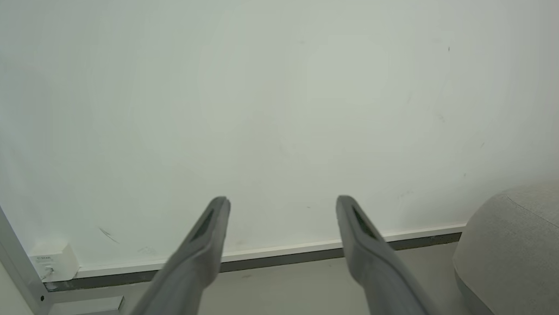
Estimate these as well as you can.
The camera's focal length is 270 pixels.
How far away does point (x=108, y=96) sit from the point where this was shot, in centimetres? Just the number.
56.6
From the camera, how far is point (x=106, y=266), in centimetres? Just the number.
70.0
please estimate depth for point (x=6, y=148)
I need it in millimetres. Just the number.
563
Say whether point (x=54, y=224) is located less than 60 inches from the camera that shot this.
yes
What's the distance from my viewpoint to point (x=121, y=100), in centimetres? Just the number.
57.1
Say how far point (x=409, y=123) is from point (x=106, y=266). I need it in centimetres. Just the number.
91.3
